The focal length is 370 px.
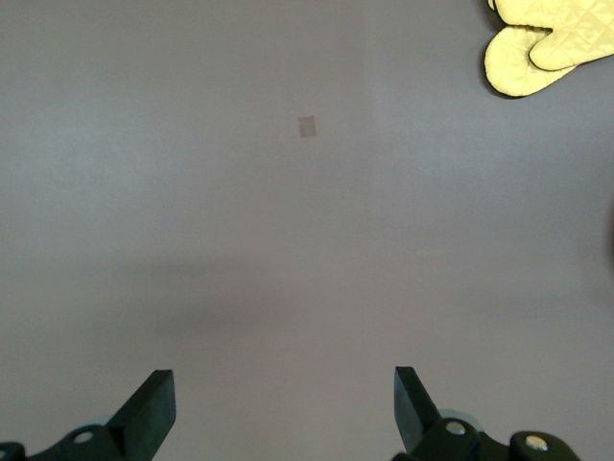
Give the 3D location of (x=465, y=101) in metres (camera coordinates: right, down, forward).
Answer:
(0.228, -0.195, 0.541)

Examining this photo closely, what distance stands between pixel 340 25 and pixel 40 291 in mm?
622

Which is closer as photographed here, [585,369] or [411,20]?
[411,20]

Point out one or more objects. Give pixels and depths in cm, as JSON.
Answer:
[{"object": "oven mitt", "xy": [548, 44], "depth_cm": 50.5}]

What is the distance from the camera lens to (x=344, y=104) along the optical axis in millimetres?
546

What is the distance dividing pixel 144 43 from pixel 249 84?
0.168 m

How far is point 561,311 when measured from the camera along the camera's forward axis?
572 millimetres

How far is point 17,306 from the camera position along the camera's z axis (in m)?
0.599

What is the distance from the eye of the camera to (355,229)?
56.6 cm

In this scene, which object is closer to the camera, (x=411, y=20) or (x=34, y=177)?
(x=411, y=20)

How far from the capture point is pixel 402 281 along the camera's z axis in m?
0.574

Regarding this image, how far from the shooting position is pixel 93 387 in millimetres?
612

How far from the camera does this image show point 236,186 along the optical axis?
56.5cm

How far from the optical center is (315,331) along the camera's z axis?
23.14 inches

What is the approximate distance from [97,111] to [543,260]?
28.18 inches

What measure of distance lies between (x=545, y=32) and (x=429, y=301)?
0.415m

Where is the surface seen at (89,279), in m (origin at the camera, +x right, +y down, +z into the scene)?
(-0.352, 0.071, 0.590)
